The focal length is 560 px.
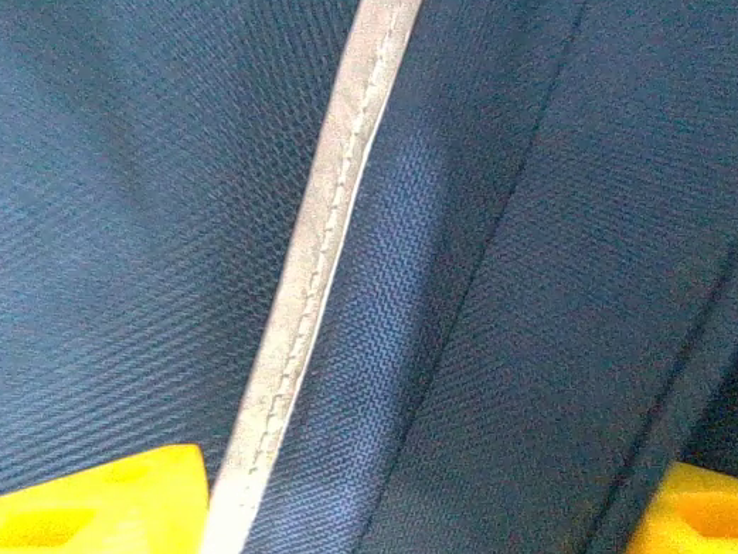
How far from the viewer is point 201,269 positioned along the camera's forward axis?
180mm

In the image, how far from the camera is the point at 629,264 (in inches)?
4.18

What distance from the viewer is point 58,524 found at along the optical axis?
0.074m

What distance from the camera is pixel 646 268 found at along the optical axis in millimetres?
105

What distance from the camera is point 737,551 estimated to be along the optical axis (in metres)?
0.059

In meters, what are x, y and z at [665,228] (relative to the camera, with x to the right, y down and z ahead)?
(0.056, -0.009, 0.103)

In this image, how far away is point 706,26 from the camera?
10.1 centimetres

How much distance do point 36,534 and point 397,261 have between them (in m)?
0.092

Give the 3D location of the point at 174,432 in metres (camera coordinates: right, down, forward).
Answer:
(-0.062, 0.050, 0.178)

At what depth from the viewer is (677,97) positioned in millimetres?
103

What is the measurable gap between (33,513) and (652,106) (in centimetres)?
12.3

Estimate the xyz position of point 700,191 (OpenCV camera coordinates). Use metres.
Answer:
(0.061, -0.016, 0.099)

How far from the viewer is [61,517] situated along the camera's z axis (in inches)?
2.88

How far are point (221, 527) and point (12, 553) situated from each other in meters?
0.105

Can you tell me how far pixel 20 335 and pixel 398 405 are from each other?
5.76 inches

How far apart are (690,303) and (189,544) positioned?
0.096 metres

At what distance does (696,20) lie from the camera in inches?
4.00
